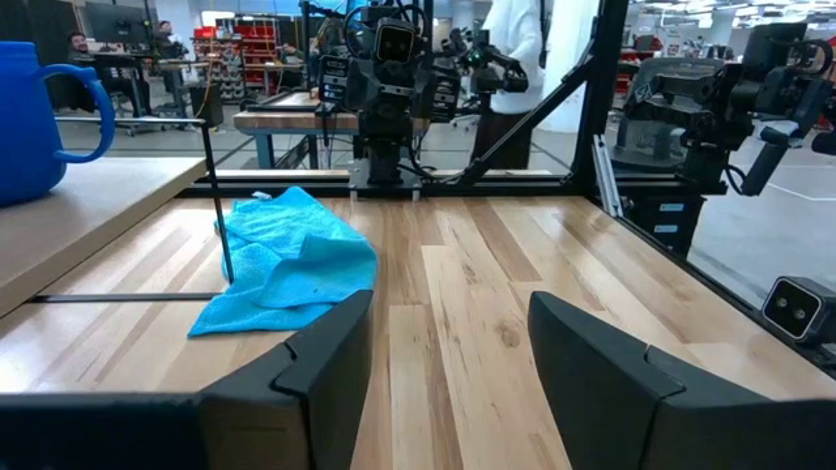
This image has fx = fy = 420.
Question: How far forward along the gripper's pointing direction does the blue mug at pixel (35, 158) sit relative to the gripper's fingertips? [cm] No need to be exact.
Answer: 16 cm

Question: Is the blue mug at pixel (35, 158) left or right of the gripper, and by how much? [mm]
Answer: 248 mm left

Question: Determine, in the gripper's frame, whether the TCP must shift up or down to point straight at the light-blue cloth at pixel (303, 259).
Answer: down

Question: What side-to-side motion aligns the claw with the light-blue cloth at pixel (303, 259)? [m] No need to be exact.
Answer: 0.14 m left

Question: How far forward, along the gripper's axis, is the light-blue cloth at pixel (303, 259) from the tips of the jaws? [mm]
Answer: 321 mm

